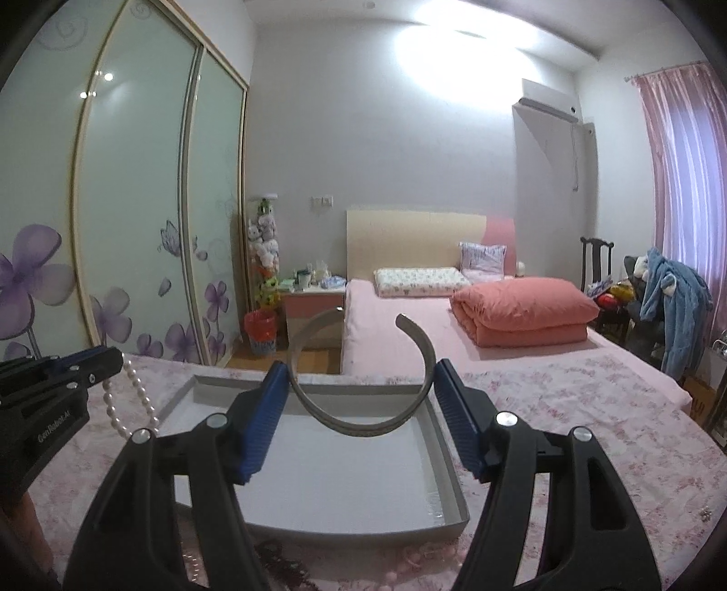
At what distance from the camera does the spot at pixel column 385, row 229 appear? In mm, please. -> Approximately 2171mm
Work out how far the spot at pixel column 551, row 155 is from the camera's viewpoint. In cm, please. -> Approximately 206.1cm
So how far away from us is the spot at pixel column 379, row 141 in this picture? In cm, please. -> Approximately 204.2cm
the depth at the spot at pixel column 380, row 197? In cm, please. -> Approximately 216.2cm
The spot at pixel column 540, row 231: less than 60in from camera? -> No
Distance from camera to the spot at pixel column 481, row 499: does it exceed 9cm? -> Yes
